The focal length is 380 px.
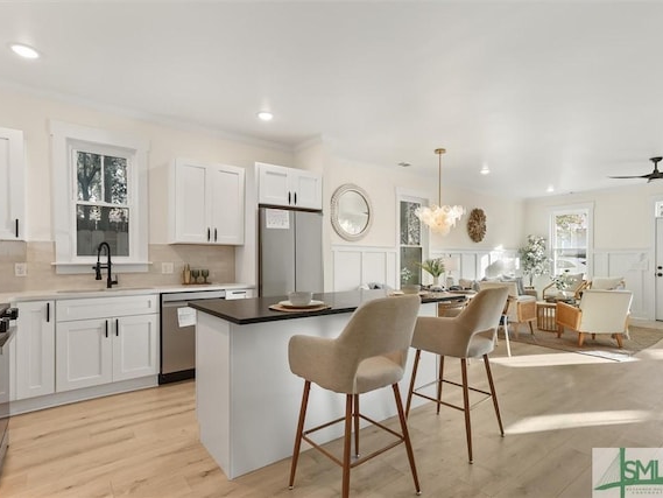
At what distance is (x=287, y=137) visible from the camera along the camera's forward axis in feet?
14.8

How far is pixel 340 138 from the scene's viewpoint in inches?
180

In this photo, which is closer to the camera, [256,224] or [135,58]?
[135,58]

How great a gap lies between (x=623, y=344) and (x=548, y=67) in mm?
4278

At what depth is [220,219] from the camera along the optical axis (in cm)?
410

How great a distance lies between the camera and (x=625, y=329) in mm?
5114

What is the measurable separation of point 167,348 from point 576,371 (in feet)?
13.6

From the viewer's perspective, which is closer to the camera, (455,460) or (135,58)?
(455,460)

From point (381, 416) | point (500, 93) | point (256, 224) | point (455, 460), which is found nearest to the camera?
point (455, 460)

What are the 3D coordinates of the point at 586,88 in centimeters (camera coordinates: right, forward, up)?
(217, 315, 137)

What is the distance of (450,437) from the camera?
247 centimetres

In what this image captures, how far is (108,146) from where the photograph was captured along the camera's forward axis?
3.69 meters

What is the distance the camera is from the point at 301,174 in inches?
172

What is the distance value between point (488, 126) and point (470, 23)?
2.01m

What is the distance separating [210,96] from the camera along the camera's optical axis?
3.42m

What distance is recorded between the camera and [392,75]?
2.97 meters

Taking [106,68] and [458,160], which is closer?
[106,68]

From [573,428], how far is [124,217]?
4.27m

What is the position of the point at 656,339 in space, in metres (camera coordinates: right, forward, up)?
(4.73, 5.38, -1.32)

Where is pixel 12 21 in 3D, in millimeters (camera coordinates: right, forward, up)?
(-1983, 2377, 1412)

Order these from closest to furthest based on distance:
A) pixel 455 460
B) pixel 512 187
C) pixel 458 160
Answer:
1. pixel 455 460
2. pixel 458 160
3. pixel 512 187

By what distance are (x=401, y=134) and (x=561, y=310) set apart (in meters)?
3.50

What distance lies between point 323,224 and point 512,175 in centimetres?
399
